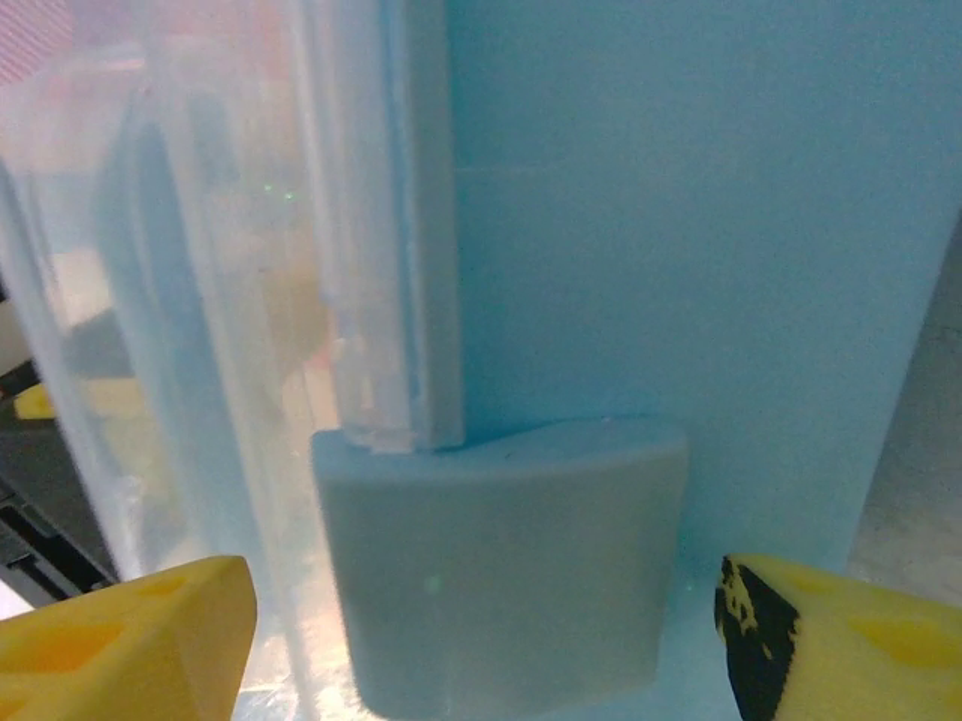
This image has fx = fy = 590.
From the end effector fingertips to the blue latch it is 0.006 m.
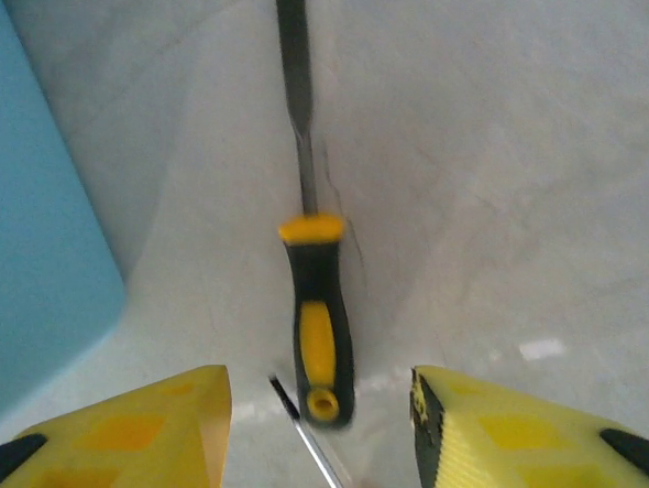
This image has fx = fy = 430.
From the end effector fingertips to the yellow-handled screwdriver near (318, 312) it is 0.023 m.
